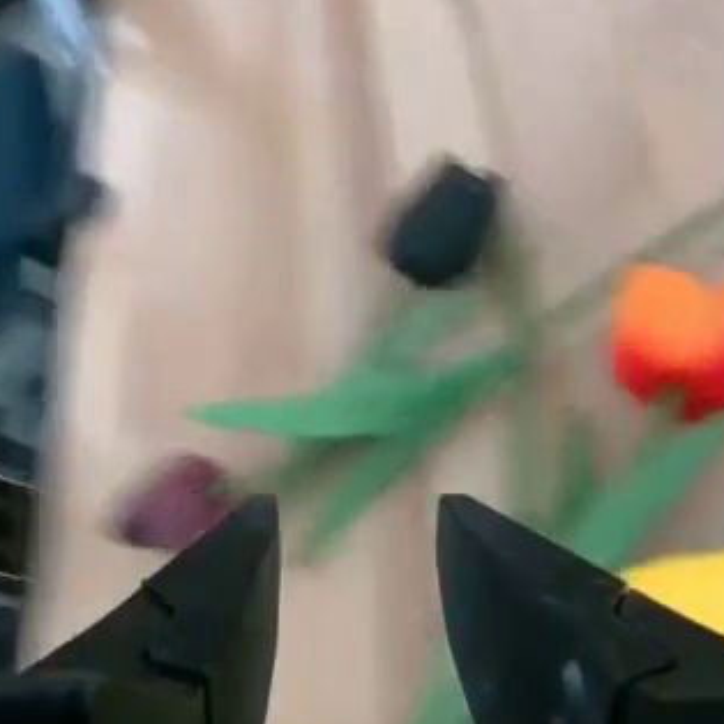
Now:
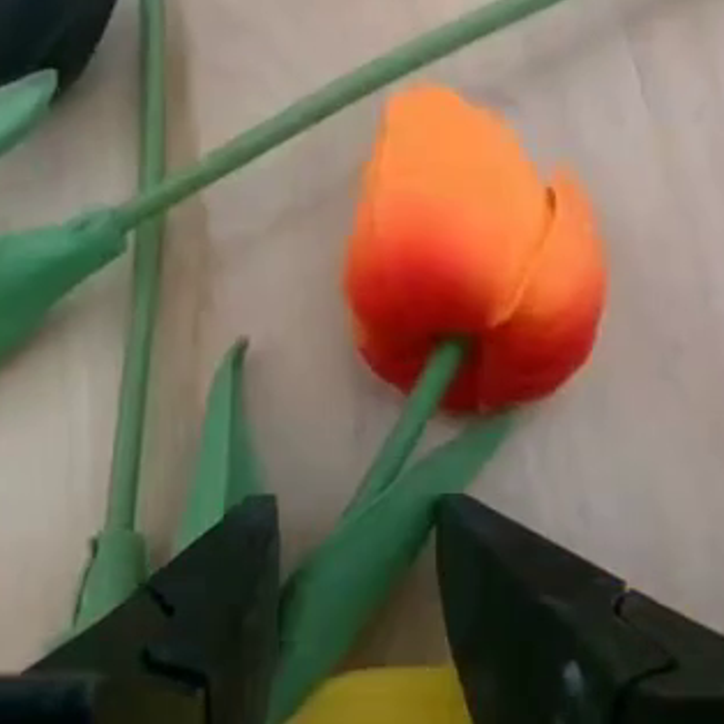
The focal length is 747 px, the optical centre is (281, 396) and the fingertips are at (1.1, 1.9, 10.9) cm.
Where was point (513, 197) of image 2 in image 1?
[695, 314]
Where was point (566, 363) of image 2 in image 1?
out of view
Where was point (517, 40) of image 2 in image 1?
out of view
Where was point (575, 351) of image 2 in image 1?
out of view
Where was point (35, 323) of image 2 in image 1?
[462, 408]
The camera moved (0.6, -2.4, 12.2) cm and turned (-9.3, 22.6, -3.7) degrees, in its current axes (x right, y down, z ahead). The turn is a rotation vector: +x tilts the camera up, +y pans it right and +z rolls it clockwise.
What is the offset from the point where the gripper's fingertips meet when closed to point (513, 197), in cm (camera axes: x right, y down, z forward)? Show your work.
In image 1: (695, 314)
Lens distortion: too large to triangulate
Depth by eye ≈ 9.8 cm
Right of the camera = (x − centre x) × depth ÷ focal length = (513 − 281) × 9.8 ÷ 747 = 3.0 cm
Down from the camera = (y − centre y) × depth ÷ focal length = (197 − 396) × 9.8 ÷ 747 = -2.6 cm
Offset = (right, down, depth) − fingertips = (3.0, -2.6, 9.8) − (1.1, 1.9, 10.9) = (1.9, -4.5, -1.1) cm
Between the fingers? no
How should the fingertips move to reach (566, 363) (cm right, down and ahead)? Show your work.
In image 1: out of view, so can't triangulate
Depth by eye ≈ 10.5 cm
Right of the camera = (x − centre x) × depth ÷ focal length = (566 − 281) × 10.5 ÷ 747 = 4.0 cm
Down from the camera = (y − centre y) × depth ÷ focal length = (363 − 396) × 10.5 ÷ 747 = -0.5 cm
Offset = (right, down, depth) − fingertips = (4.0, -0.5, 10.5) − (1.1, 1.9, 10.9) = (2.9, -2.4, -0.4) cm
Between the fingers? no
